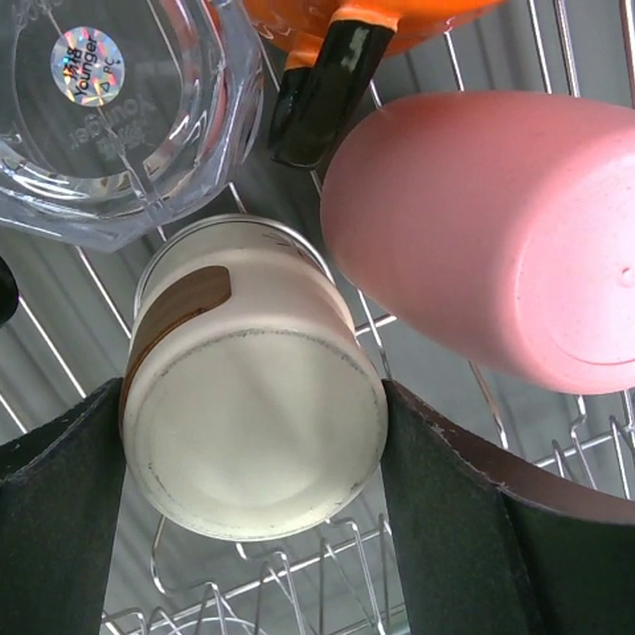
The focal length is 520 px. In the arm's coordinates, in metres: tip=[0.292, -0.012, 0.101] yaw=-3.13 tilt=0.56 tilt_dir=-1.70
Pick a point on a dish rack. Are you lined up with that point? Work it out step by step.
Dish rack: pixel (327, 581)
Where the gripper would land: (256, 392)
Offset right in the picture ~ 0.049 m
Offset up in the picture ~ -0.169 m
Picture right, in the arm's axes = (cos(yaw), sin(yaw)) = (cos(-3.13), sin(-3.13)) = (-1.000, -0.012)
Picture up, in the arm's axes = (-sin(yaw), cos(yaw)) = (0.012, -1.000)
Move = offset right * picture right + offset up * picture up = 0.049 * (-1.000, -0.012) + (-0.169) * (0.012, -1.000) = (-0.051, 0.168) m
Target = tip + move = (0.292, -0.012) + (-0.051, 0.168) = (0.241, 0.156) m
Length of the move = sqrt((-0.051)**2 + 0.168**2) = 0.176 m
Lined up (within 0.02 m)? 0.176 >= 0.02, so no
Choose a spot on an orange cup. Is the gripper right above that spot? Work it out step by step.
Orange cup: pixel (336, 40)
Where the gripper would land: (256, 392)
Offset right in the picture ~ 0.015 m
Offset up in the picture ~ 0.088 m
Picture right, in the arm's axes = (cos(yaw), sin(yaw)) = (cos(-3.13), sin(-3.13)) = (-1.000, -0.012)
Picture up, in the arm's axes = (-sin(yaw), cos(yaw)) = (0.012, -1.000)
Move = offset right * picture right + offset up * picture up = 0.015 * (-1.000, -0.012) + 0.088 * (0.012, -1.000) = (-0.014, -0.088) m
Target = tip + move = (0.292, -0.012) + (-0.014, -0.088) = (0.278, -0.100) m
Length of the move = sqrt((-0.014)**2 + (-0.088)**2) = 0.089 m
Lined up (within 0.02 m)? 0.089 >= 0.02, so no
